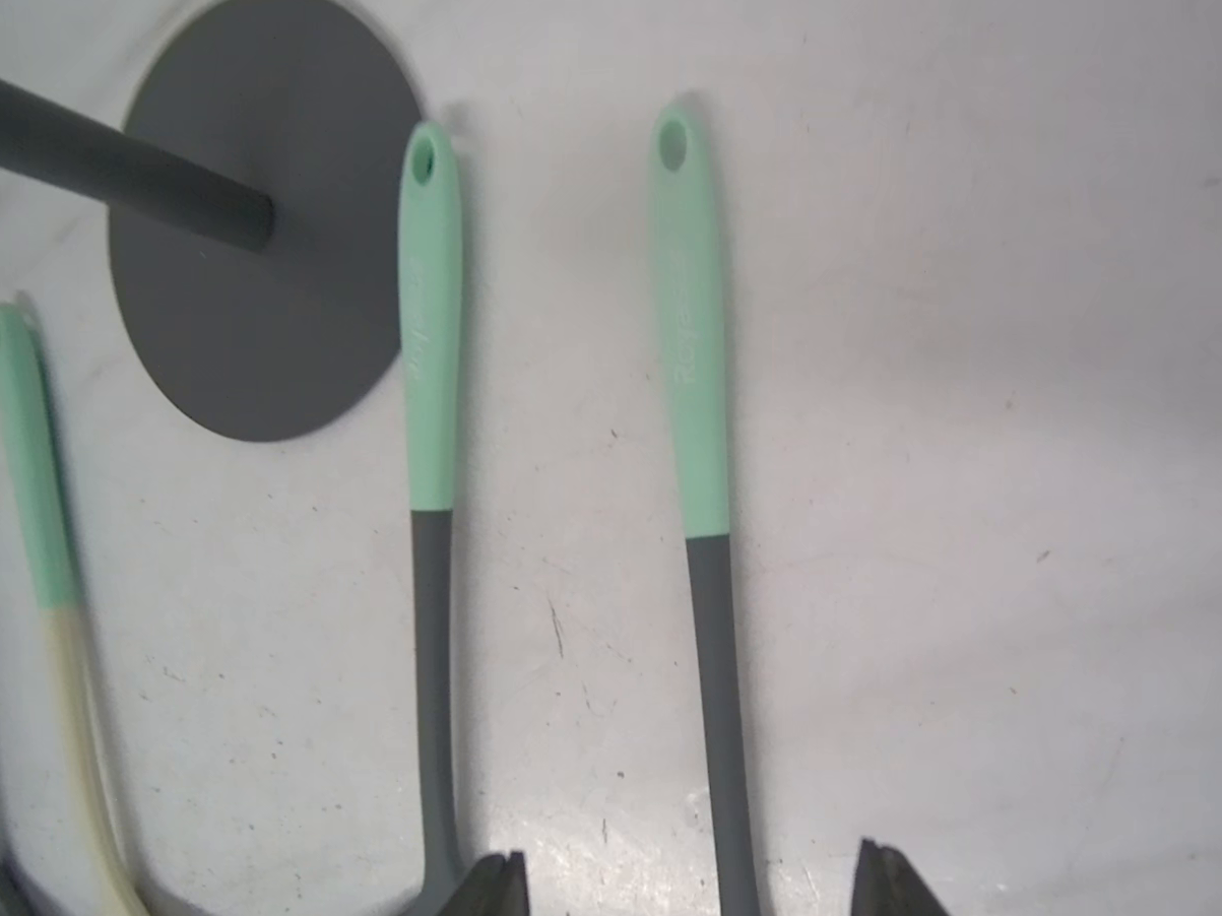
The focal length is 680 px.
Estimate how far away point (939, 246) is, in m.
0.172
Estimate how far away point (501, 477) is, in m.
0.214
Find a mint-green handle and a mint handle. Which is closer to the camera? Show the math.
Mint-green handle: pixel (687, 245), depth ≈ 18.7 cm
Mint handle: pixel (16, 355), depth ≈ 26.6 cm
Comparison: 18.7 < 26.6
Closer to the camera: mint-green handle
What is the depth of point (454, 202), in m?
0.205
